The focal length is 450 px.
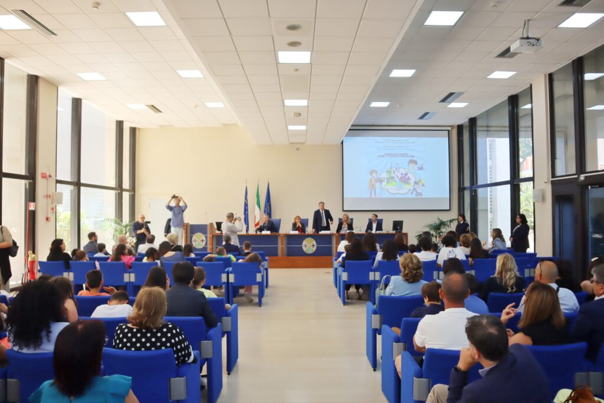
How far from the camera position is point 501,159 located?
13.4 metres

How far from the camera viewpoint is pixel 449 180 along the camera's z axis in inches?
637

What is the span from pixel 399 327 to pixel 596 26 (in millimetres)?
6589

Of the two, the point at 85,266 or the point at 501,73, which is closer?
the point at 85,266

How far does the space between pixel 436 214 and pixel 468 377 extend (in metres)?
14.6

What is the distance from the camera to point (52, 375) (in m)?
2.58

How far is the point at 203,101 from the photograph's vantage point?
12492 mm

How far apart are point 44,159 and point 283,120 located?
6.00m

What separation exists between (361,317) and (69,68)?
792 centimetres

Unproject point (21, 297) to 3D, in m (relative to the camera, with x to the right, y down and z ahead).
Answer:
(-1.59, 0.54, 2.56)

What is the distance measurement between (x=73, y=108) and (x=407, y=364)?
12.2 meters

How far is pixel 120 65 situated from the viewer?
9.35 m

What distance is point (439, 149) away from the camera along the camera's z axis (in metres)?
16.1

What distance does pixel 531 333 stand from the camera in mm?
2773

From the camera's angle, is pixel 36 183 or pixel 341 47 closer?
pixel 341 47

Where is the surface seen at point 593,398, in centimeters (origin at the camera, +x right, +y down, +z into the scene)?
(131, 89, 203)

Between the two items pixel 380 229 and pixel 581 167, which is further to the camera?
pixel 380 229

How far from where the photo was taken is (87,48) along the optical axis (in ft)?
27.5

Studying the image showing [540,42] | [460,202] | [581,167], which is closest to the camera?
[540,42]

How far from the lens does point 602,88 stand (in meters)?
8.60

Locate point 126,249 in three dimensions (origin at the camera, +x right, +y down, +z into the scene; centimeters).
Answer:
(-286, 78, 735)

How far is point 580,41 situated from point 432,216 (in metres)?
8.84

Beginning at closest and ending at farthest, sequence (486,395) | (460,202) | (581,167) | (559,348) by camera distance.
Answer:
(486,395), (559,348), (581,167), (460,202)
